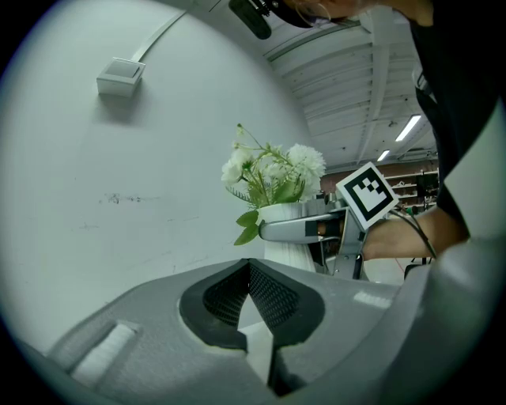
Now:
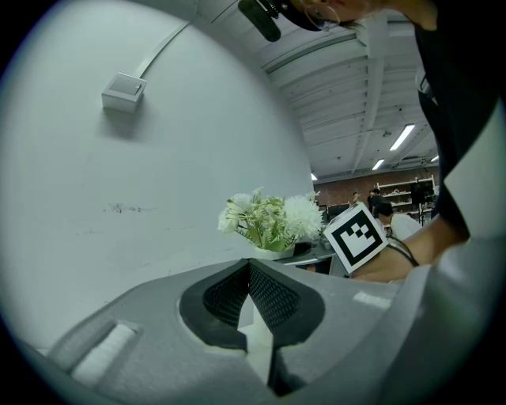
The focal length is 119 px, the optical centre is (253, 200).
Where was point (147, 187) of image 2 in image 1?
[146, 175]
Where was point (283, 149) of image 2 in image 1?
[288, 138]
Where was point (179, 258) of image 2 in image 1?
[183, 251]
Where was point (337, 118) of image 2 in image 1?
[342, 107]
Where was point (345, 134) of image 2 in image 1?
[350, 124]
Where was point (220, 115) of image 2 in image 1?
[222, 100]
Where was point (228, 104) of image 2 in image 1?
[231, 89]
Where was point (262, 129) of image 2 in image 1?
[266, 116]
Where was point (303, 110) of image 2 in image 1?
[306, 98]
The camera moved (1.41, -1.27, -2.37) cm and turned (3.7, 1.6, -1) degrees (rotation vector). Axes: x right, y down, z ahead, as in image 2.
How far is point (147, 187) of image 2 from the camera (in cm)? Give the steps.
Same point in image 1: (146, 175)
Lens distortion: too large to triangulate
Estimated depth ≈ 20.5 cm
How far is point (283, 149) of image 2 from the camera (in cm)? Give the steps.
Same point in image 1: (288, 138)
Lens distortion: too large to triangulate
Estimated depth ≈ 84.8 cm
